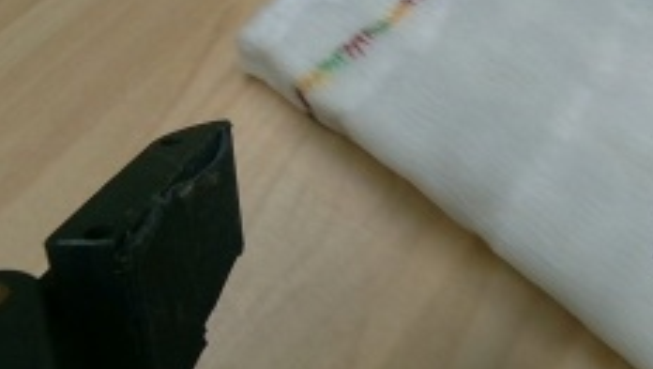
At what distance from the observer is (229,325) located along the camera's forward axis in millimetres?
153

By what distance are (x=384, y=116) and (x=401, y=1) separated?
0.04 metres

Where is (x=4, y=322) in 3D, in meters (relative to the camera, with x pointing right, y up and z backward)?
(-0.034, -0.015, -0.071)

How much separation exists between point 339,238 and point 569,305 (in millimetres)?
59

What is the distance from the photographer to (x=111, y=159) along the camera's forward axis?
0.18 meters

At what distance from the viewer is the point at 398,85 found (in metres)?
0.16

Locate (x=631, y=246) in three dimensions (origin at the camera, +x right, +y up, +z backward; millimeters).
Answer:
(71, -14, -134)

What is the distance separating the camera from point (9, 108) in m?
0.20

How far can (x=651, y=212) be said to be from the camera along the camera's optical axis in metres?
0.14

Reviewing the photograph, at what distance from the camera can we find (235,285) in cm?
15.7

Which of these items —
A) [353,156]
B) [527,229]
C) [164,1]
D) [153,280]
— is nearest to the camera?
[153,280]

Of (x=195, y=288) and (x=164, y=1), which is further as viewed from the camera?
(x=164, y=1)

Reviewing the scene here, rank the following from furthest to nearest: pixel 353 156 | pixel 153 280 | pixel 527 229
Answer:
pixel 353 156, pixel 527 229, pixel 153 280

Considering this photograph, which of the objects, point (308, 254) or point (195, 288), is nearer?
point (195, 288)

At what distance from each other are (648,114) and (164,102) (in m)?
0.14

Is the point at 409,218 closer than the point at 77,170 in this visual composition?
Yes

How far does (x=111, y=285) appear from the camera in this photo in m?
0.07

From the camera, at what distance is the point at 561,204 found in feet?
0.46

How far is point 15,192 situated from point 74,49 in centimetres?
5.0

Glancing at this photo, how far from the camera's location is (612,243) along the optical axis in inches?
5.31

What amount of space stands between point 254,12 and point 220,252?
118 mm

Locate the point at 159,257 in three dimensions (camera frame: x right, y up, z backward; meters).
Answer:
(-0.021, -0.009, -0.081)

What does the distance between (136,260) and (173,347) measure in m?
0.01
